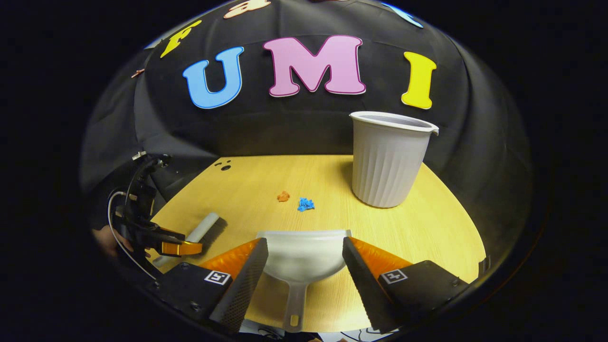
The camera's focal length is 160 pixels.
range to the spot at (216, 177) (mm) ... 564
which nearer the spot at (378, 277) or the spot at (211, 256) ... spot at (378, 277)
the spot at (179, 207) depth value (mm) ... 398
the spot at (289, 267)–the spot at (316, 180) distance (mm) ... 330
